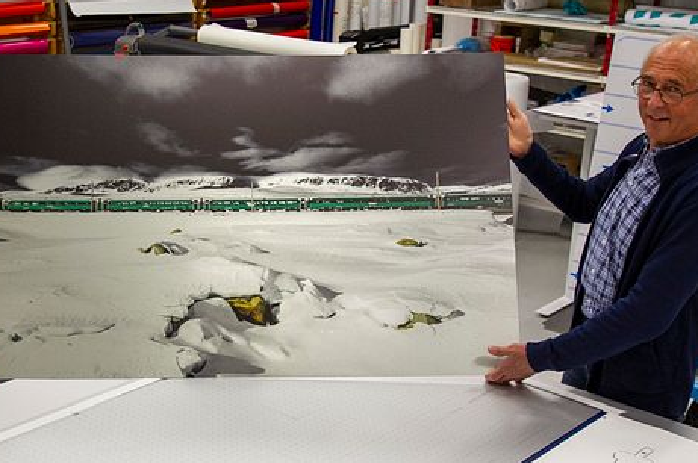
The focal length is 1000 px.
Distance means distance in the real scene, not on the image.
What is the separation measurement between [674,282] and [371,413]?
2.21ft

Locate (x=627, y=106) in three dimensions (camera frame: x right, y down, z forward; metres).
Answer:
(1.15, -0.52, 4.20)

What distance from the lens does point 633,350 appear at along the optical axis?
227cm

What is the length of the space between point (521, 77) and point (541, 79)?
160cm

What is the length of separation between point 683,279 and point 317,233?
75 cm

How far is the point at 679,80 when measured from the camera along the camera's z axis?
2.14m

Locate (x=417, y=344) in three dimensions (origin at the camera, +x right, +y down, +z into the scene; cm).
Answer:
(14, 23, 206)

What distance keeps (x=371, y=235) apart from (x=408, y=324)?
0.21m

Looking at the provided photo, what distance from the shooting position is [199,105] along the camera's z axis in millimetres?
2115

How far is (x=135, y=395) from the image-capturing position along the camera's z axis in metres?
2.15

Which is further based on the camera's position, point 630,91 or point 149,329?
point 630,91

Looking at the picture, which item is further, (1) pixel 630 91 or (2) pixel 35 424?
(1) pixel 630 91

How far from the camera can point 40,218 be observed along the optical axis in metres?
2.04

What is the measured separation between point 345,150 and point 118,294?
1.86ft

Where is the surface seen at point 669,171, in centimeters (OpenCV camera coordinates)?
(68, -13, 216)

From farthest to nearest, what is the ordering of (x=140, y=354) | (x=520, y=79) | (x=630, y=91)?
(x=520, y=79) > (x=630, y=91) > (x=140, y=354)

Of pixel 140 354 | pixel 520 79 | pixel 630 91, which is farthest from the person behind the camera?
pixel 520 79

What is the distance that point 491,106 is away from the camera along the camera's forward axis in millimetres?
2184

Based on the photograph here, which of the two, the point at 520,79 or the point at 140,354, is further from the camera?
the point at 520,79

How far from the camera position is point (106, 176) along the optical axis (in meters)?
2.07

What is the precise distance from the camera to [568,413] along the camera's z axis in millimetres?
2165

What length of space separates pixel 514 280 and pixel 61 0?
388cm

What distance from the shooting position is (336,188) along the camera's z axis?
2.13 meters
